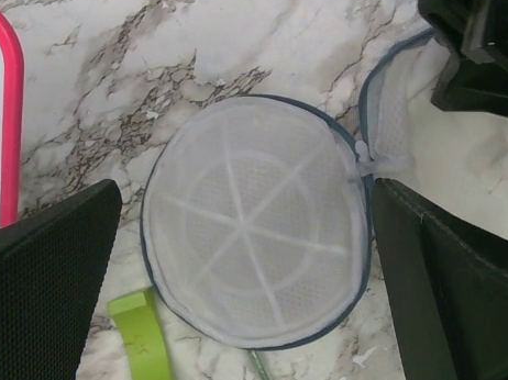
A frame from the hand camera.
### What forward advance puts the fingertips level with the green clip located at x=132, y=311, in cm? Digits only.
2.5

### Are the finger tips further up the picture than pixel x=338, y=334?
yes

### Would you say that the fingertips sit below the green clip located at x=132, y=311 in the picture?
no

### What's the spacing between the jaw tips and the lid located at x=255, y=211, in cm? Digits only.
14.6

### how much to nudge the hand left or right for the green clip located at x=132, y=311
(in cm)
left 8.0

